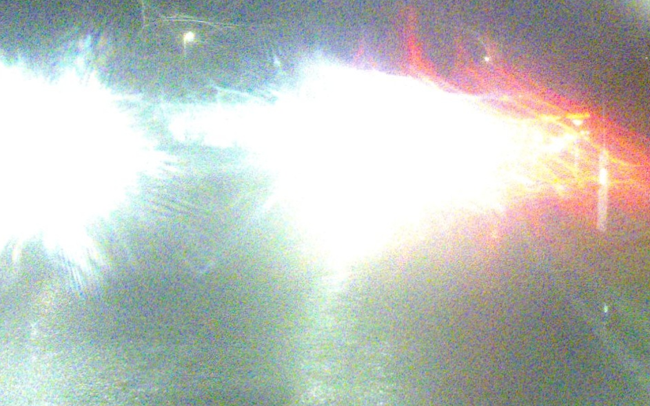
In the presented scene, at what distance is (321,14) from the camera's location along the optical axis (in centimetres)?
7063

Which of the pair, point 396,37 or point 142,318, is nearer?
point 142,318

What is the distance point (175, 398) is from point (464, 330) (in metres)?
4.52

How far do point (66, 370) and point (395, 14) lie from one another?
56.4 meters

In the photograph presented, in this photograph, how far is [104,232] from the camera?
3204cm

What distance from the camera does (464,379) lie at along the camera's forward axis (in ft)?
47.1

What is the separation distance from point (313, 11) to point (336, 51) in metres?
1.39

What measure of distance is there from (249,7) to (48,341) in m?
53.9

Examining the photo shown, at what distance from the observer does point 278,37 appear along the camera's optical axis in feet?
232

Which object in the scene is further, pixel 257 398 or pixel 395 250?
pixel 395 250

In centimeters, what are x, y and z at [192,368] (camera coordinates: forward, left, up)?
(1451, 81, -101)

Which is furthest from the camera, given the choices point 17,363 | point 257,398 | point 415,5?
point 415,5

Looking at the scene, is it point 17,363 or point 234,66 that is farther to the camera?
point 234,66

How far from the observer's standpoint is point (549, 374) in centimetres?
1470

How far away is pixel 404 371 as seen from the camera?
1492cm

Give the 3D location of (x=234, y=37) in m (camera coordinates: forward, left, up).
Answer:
(70.51, 2.70, 4.92)

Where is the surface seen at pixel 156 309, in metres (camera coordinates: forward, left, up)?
(19.04, 1.35, -0.85)

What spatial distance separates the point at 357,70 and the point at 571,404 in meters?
57.9

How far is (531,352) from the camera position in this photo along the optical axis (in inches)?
631

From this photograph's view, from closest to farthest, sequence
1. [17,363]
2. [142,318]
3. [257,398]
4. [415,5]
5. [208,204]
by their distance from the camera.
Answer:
[257,398] < [17,363] < [142,318] < [208,204] < [415,5]

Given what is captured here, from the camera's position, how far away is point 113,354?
15636mm

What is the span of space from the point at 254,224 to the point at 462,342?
53.9 m

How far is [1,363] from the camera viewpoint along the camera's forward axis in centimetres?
1495
